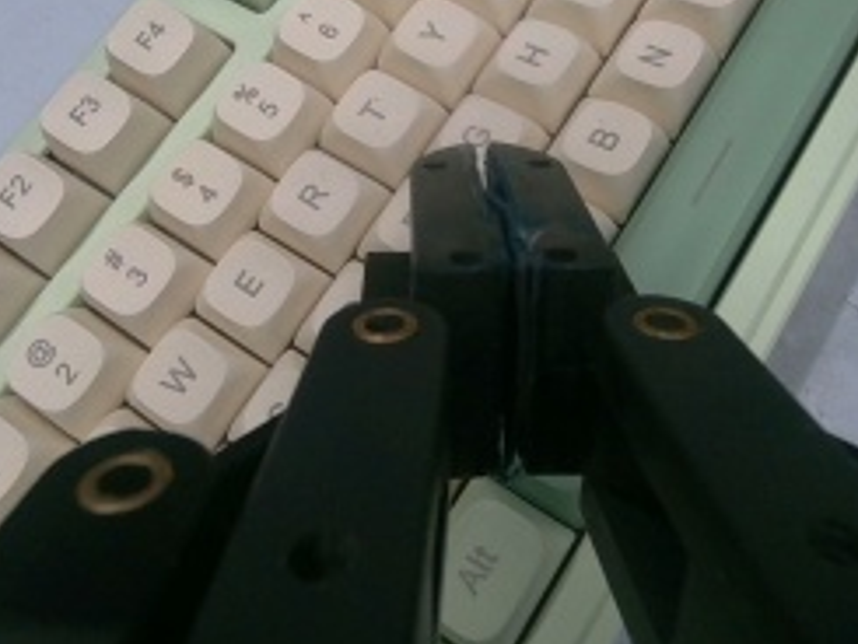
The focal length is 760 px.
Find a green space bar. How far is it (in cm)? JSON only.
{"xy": [716, 180], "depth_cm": 12.3}
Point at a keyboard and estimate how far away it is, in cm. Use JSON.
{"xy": [656, 5], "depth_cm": 13.9}
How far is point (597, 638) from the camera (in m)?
0.109
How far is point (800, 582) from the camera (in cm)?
4.9
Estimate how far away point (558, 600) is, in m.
0.110
